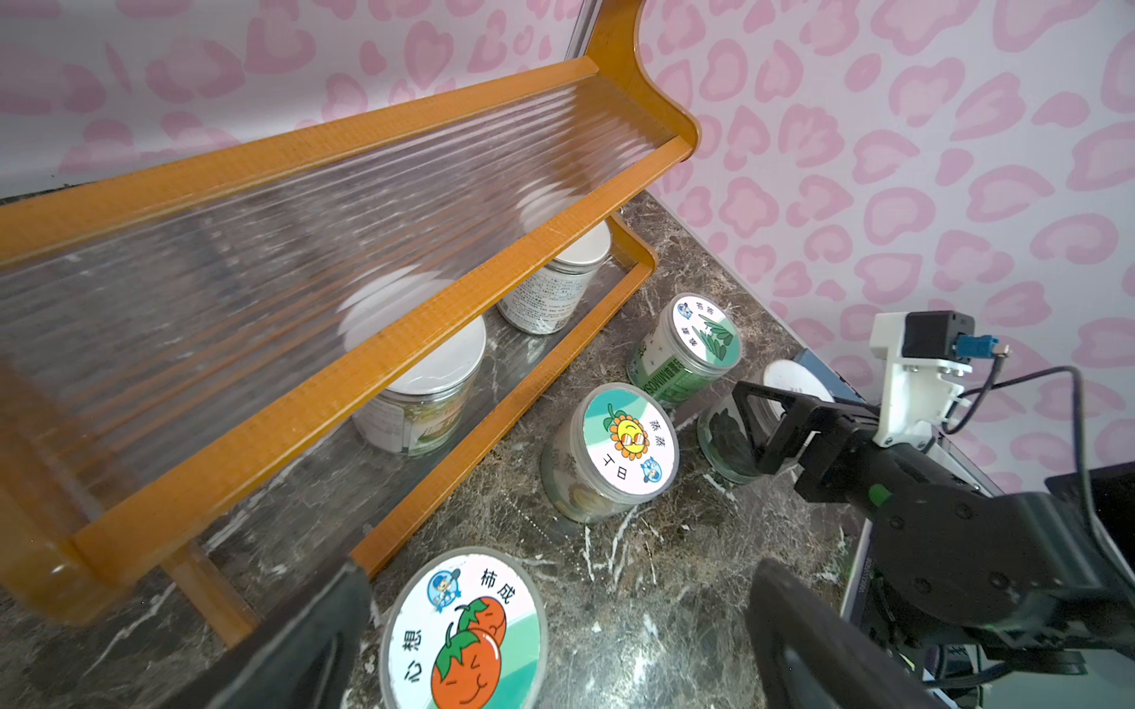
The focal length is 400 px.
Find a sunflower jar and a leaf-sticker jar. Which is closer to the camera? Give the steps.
Sunflower jar: pixel (609, 461), depth ≈ 27.5 cm
Leaf-sticker jar: pixel (691, 348), depth ≈ 36.0 cm
Compare the depths: 27.5 < 36.0
Closer to the camera: sunflower jar
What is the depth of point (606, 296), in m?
0.454
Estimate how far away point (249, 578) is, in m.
0.245
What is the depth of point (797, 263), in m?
0.626
